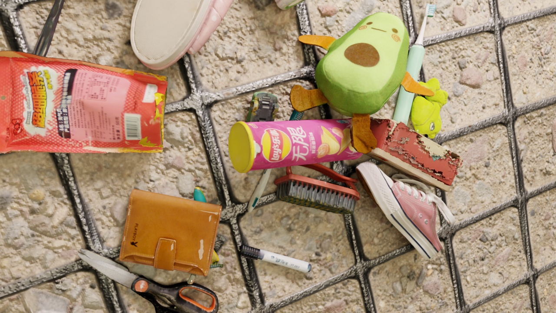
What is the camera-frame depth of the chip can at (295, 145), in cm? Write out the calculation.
Edges: (228, 148), (350, 134)
Physical size across the view ≈ 18.5 cm
Size in the image = √((350 − 228)² + (148 − 134)²) = 123 px
Focal length ≈ 400 px
Depth = focal length × physical size ÷ size in the image = 400 × 18.5 ÷ 123 = 60.2 cm
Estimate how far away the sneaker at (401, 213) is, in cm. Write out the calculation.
Edges: (359, 163), (440, 250)
Physical size across the view ≈ 20.3 cm
Size in the image = √((440 − 359)² + (250 − 163)²) = 119 px
Depth = focal length × physical size ÷ size in the image = 400 × 20.3 ÷ 119 = 68.2 cm
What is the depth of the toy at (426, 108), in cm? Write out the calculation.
Edges: (434, 77), (421, 134)
Physical size across the view ≈ 10.6 cm
Size in the image = √((434 − 421)² + (134 − 77)²) = 58 px
Depth = focal length × physical size ÷ size in the image = 400 × 10.6 ÷ 58 = 73.1 cm
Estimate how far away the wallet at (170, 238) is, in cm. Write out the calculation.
Edges: (124, 225), (215, 241)
Physical size across the view ≈ 13.3 cm
Size in the image = √((215 − 124)² + (241 − 225)²) = 92 px
Depth = focal length × physical size ÷ size in the image = 400 × 13.3 ÷ 92 = 57.8 cm
